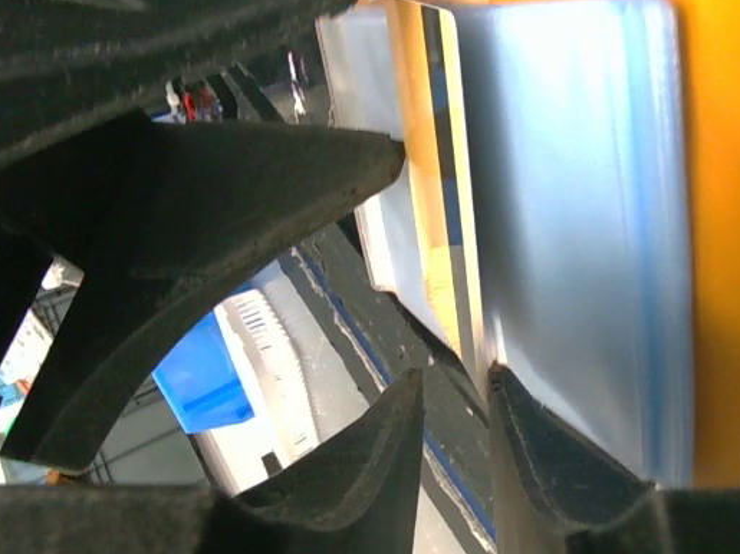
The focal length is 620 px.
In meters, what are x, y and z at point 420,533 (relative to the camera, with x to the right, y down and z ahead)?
(0.034, 0.170, 0.406)

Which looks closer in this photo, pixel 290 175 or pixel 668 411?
pixel 668 411

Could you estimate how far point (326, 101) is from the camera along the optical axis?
0.236m

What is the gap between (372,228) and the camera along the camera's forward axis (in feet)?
0.690

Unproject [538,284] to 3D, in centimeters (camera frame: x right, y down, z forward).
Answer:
(3.7, 0.2, 13.2)

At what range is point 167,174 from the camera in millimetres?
184

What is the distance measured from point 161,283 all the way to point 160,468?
2413 mm

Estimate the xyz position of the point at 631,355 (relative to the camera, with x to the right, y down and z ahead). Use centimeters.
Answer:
(4.9, 1.5, 11.1)

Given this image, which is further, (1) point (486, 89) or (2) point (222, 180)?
(2) point (222, 180)

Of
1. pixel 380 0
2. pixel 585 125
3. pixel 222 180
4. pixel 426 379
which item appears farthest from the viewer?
pixel 426 379

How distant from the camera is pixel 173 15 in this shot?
108 millimetres

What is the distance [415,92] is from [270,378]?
418 millimetres

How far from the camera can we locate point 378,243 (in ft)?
0.691

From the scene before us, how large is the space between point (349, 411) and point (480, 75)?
35.2cm

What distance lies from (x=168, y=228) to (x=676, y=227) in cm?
13.1

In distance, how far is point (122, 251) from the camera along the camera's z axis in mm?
176

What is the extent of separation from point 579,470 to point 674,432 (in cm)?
4.2

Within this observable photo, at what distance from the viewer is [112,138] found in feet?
0.602

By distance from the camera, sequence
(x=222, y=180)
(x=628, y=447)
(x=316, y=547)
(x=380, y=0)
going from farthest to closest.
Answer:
(x=222, y=180) > (x=380, y=0) > (x=628, y=447) > (x=316, y=547)

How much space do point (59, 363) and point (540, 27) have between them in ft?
0.449

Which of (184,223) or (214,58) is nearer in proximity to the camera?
(214,58)

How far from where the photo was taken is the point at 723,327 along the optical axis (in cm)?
9.4

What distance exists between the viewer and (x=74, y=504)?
3.6cm
